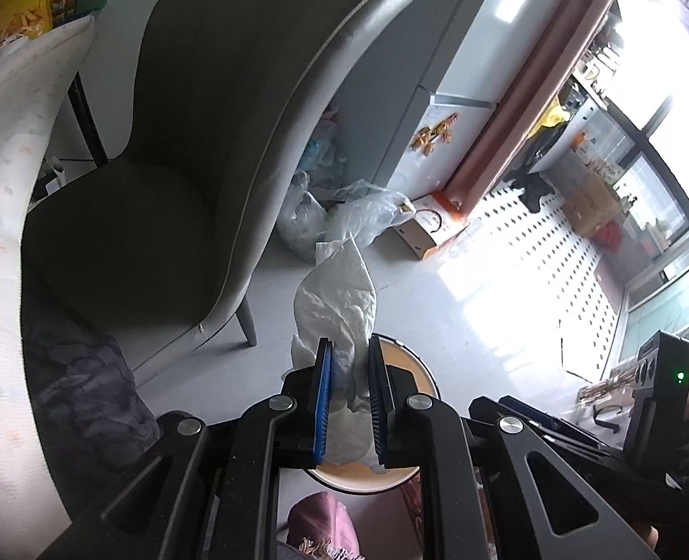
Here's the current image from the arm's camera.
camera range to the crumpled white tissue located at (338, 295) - 0.13 m
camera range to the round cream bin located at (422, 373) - 0.44 m
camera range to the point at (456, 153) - 0.99 m
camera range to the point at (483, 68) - 0.61 m
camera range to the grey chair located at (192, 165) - 0.43 m
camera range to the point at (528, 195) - 1.69 m
